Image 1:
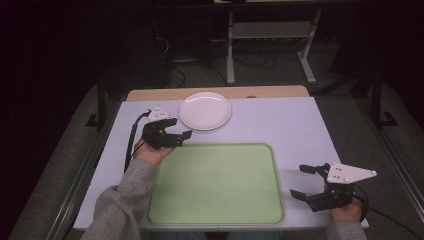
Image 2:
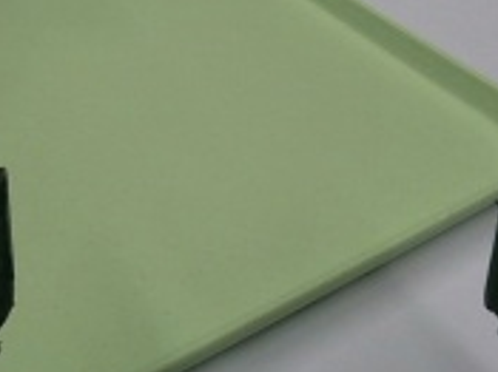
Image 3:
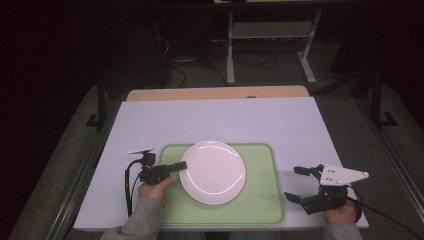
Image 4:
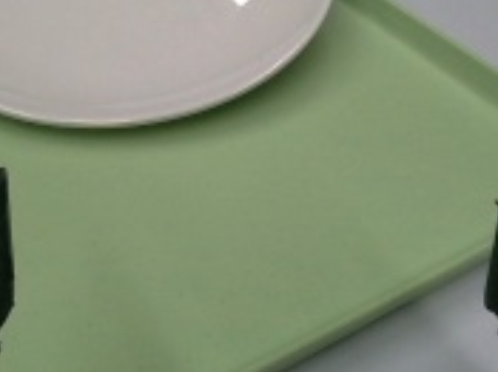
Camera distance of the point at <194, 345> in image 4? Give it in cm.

17.9

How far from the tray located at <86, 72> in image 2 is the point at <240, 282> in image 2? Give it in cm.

13.4

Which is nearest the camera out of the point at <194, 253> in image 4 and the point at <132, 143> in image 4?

point at <194, 253> in image 4

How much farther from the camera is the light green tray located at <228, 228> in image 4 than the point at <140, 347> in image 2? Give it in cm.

3.0

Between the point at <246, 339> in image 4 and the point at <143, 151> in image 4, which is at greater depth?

point at <143, 151> in image 4

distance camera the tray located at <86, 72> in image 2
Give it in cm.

27.6

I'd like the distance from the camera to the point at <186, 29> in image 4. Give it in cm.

28.9

